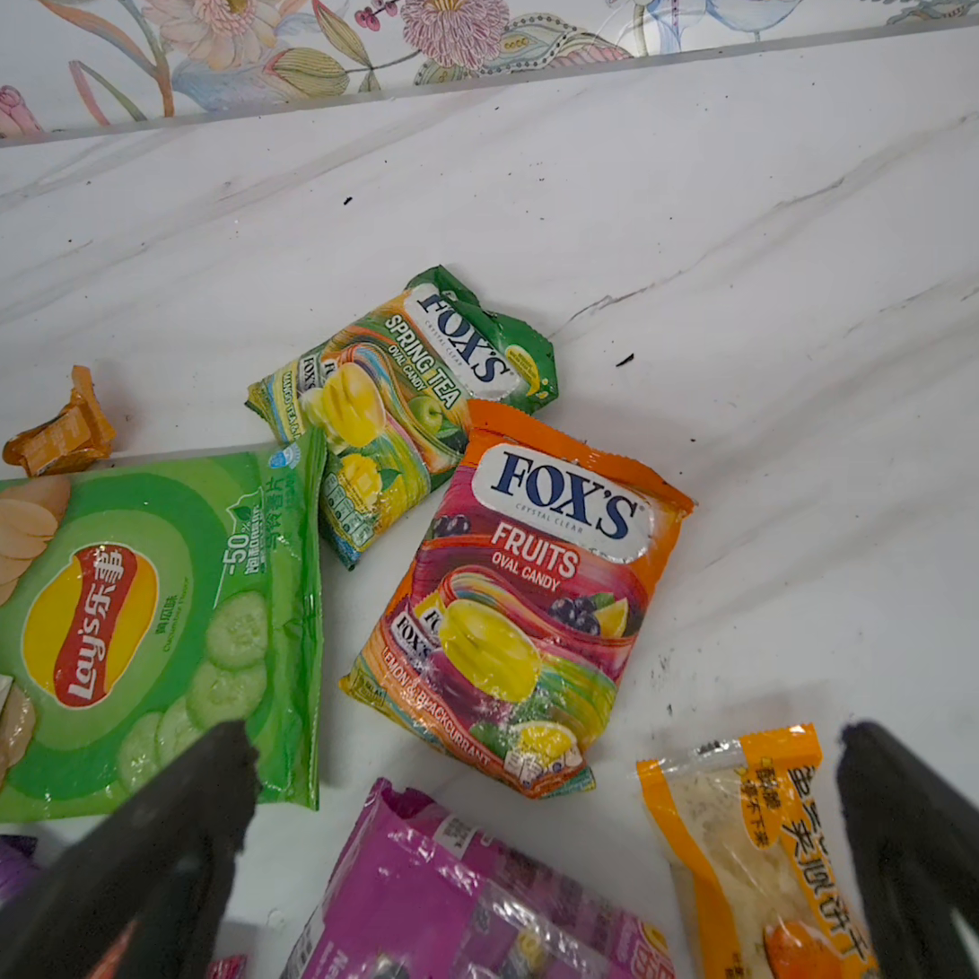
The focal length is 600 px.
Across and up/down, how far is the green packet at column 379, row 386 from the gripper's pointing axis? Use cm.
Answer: left 9.7cm / down 5.2cm
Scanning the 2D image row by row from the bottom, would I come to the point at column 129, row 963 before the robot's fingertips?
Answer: yes
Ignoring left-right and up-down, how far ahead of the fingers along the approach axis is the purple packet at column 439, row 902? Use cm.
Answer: around 5.4cm
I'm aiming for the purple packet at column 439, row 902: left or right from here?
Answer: left
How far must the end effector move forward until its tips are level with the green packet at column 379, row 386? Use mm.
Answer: around 257mm
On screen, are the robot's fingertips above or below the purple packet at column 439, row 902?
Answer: above
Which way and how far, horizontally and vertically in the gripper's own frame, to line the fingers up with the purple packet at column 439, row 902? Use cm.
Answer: left 3.6cm / down 14.4cm
